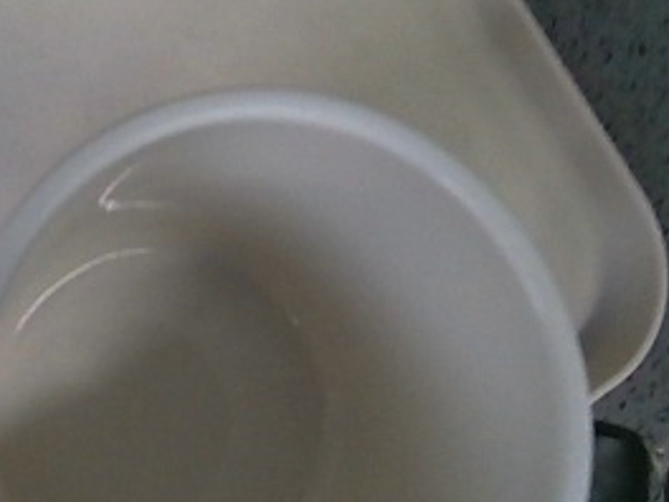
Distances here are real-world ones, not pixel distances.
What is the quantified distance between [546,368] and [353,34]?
0.418ft

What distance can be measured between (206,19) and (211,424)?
0.098 m

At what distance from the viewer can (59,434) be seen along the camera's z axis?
210 millimetres

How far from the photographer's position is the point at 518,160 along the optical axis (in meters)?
0.266

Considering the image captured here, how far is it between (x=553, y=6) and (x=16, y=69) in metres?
0.143

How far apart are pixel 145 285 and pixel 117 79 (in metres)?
0.050

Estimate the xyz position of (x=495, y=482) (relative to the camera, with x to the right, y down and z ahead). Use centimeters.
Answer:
(2.5, 3.6, 16.5)

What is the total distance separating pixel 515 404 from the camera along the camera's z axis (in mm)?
163

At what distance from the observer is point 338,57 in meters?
0.256

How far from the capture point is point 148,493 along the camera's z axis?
0.214 m

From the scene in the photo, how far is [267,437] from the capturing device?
0.738ft

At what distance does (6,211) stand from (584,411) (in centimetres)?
13.0

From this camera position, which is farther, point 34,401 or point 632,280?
point 632,280

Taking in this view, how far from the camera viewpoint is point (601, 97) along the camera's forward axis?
0.281 meters

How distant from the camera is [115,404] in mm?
216

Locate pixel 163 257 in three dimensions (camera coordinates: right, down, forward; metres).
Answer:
(-0.039, 0.001, 0.228)

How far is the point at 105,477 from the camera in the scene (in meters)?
0.211

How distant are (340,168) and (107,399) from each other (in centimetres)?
8.4

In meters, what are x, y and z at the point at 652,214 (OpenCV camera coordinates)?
(0.075, -0.009, 0.261)
